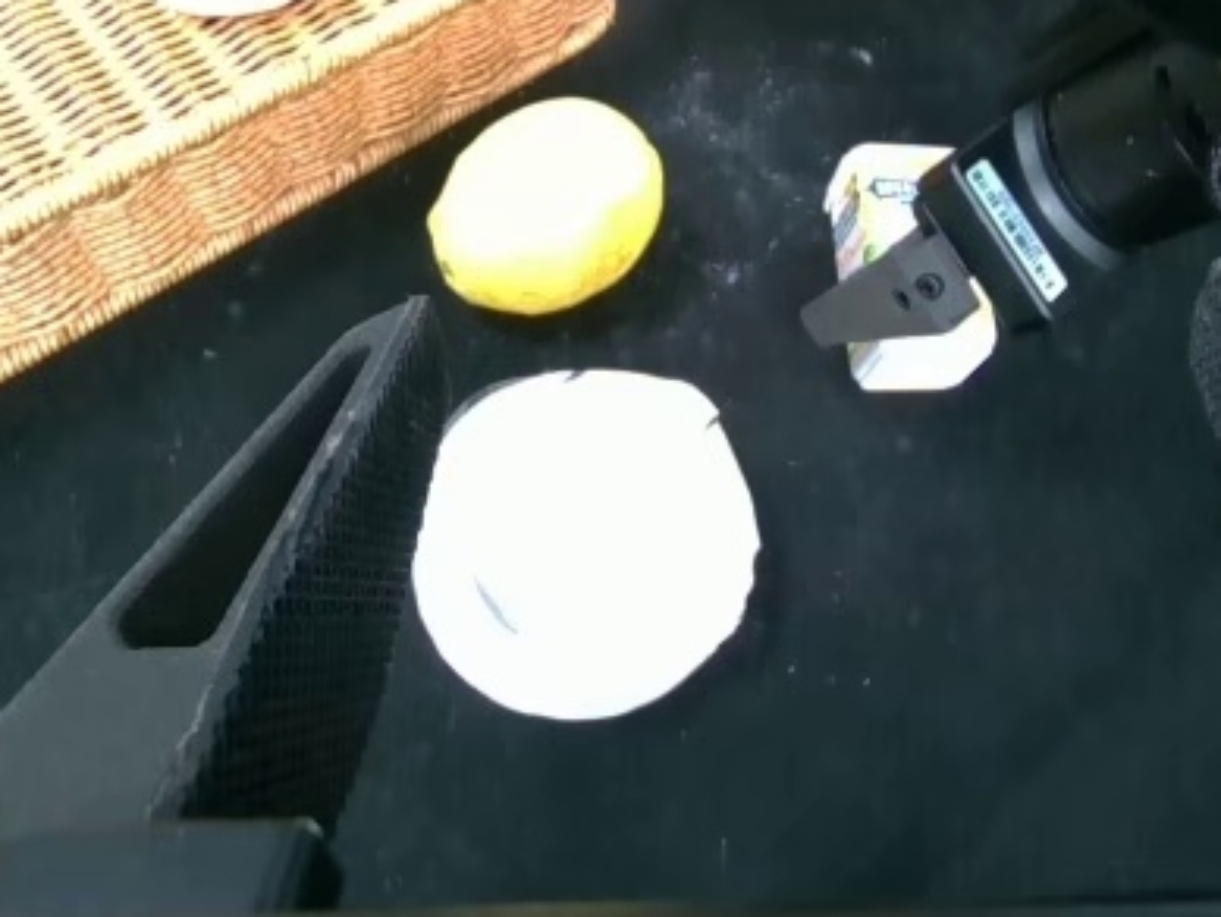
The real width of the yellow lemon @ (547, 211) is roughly 8 centimeters.
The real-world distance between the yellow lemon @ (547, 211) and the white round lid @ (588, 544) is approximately 10 centimeters.
